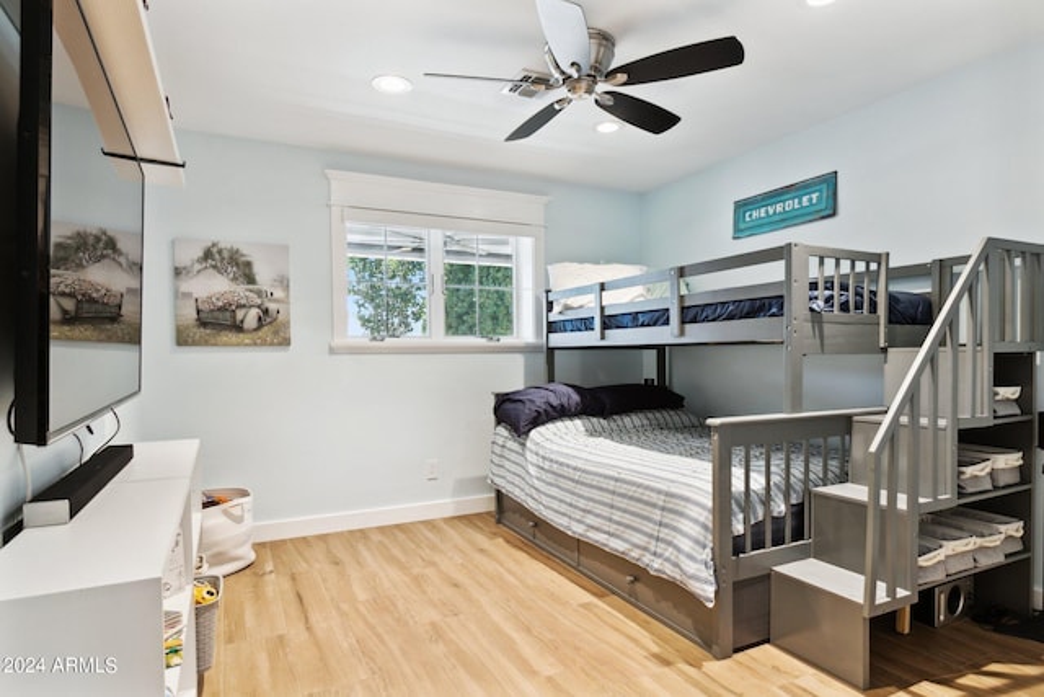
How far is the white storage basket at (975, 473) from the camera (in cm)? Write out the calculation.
Opposite edges: (972, 457), (972, 493)
Physical size ≈ 13.6 cm
Size in the image = 493 - 457 = 36 px
Focal length ≈ 580 px
Distance from the camera = focal length * physical size / size in the image = 580 * 13.6 / 36 = 219.1 cm
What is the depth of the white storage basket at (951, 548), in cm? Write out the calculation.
Opposite edges: (919, 547), (976, 547)
Physical size ≈ 20.8 cm
Size in the image = 976 - 919 = 57 px
Distance from the camera = focal length * physical size / size in the image = 580 * 20.8 / 57 = 211.6 cm
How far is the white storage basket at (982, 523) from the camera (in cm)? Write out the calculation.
Opposite edges: (936, 515), (1023, 538)
Physical size ≈ 35.1 cm
Size in the image = sqrt((1023 - 936)^2 + (538 - 515)^2) = 90 px
Distance from the camera = focal length * physical size / size in the image = 580 * 35.1 / 90 = 226.2 cm
